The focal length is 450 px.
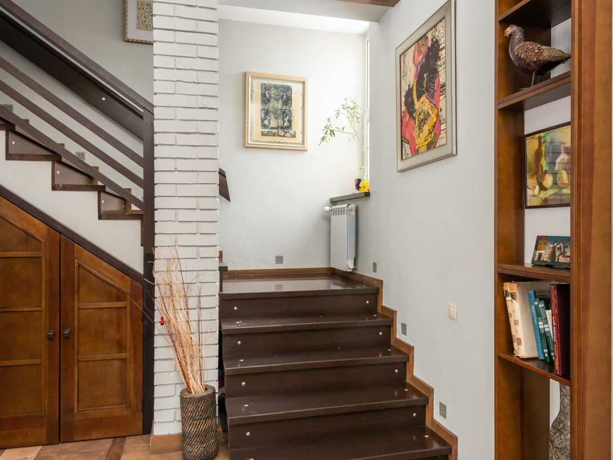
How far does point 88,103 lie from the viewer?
4.07m

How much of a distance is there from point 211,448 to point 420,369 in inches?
53.4

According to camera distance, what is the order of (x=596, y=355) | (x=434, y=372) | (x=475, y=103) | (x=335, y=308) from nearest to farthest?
(x=596, y=355)
(x=475, y=103)
(x=434, y=372)
(x=335, y=308)

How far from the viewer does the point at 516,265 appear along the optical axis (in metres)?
1.59

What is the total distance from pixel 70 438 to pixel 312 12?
3463 millimetres

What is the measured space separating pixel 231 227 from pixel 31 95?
2166mm

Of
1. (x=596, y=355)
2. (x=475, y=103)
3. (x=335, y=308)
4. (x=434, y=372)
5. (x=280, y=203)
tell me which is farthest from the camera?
(x=280, y=203)

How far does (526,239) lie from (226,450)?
6.79 feet

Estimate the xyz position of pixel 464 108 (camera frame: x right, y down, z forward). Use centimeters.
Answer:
(85, -65, 239)

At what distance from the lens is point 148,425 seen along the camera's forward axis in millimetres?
2848

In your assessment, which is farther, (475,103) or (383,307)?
(383,307)

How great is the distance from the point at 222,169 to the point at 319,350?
2468 mm

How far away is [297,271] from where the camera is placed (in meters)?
4.91

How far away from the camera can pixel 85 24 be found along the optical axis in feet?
13.8

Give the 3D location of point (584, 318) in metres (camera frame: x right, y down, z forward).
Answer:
(0.81, 0.26, 1.29)

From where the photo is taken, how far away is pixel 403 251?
314cm

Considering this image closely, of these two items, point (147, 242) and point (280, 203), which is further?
point (280, 203)

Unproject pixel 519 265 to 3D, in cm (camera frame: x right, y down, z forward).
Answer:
(77, 13, 160)

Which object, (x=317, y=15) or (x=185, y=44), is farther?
(x=317, y=15)

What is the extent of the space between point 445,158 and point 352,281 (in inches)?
71.5

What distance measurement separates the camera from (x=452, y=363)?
8.12ft

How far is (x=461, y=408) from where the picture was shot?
236 centimetres

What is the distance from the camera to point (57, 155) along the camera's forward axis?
2.82 metres
